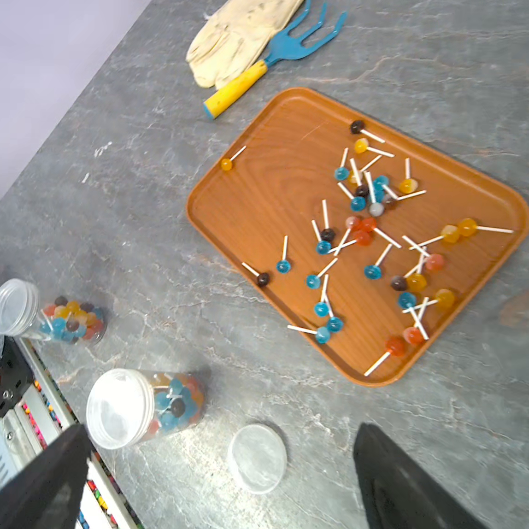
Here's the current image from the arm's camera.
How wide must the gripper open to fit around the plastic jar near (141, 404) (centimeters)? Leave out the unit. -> 5.5
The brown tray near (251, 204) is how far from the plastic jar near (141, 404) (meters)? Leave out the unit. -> 0.250
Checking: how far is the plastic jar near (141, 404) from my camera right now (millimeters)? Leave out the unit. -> 243
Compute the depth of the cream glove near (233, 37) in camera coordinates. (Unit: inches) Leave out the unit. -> 19.0
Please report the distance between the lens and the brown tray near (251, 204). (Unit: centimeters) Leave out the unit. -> 38.9
